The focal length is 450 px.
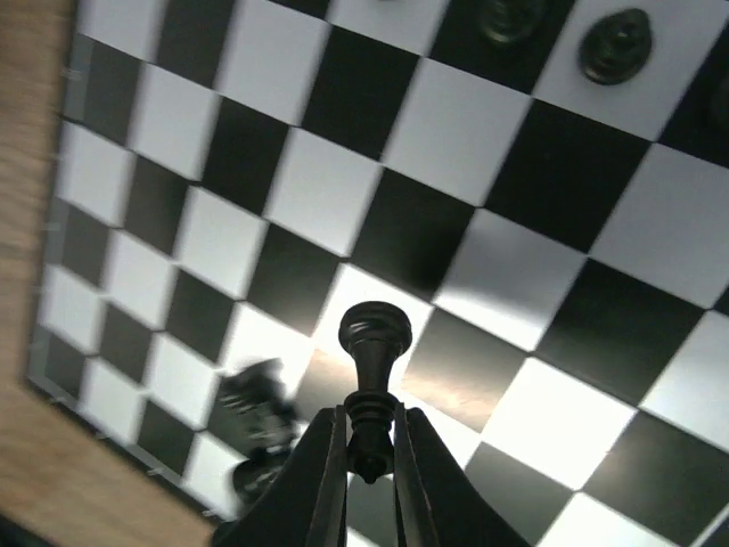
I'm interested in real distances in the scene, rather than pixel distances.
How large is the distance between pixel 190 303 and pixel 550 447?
0.445 feet

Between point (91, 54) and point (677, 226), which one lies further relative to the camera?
point (91, 54)

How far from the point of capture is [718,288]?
0.110 m

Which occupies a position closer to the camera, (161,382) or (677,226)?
(677,226)

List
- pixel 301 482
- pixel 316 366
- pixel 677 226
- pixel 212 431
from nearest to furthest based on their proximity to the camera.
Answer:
1. pixel 301 482
2. pixel 677 226
3. pixel 316 366
4. pixel 212 431

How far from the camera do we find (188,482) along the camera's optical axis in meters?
0.193

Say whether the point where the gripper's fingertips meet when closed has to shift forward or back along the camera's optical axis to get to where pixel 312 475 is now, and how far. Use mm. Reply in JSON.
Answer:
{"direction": "back", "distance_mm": 31}

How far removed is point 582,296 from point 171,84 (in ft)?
0.494

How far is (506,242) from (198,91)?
11.4cm

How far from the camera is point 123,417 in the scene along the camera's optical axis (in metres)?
0.200

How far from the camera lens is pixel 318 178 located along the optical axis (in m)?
0.142

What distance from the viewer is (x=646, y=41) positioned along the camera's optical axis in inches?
3.73

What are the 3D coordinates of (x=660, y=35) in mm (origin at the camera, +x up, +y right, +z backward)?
(56, 70, -104)

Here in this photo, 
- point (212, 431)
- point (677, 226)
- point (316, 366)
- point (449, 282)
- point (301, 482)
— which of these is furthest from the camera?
point (212, 431)

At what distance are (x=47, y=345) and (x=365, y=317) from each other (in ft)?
0.602

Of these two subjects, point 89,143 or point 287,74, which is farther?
point 89,143

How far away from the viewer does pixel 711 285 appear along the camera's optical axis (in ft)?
0.363

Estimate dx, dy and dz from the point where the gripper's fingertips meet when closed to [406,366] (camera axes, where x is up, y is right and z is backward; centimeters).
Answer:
(0.4, 1.3, -4.9)

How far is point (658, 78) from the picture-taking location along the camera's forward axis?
105 millimetres

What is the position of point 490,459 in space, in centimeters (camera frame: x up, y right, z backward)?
(-5.9, 4.1, -14.1)

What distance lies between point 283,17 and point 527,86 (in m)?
0.077

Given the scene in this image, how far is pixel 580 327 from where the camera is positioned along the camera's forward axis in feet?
0.405

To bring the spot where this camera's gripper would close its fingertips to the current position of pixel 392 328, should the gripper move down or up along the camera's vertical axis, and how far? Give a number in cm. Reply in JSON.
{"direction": "up", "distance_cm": 2.1}

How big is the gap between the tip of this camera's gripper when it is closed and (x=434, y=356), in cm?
5.1

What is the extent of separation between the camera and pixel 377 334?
108mm

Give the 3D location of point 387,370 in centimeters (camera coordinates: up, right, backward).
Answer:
(-2.3, 0.6, -10.4)

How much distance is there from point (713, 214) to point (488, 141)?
0.189 feet
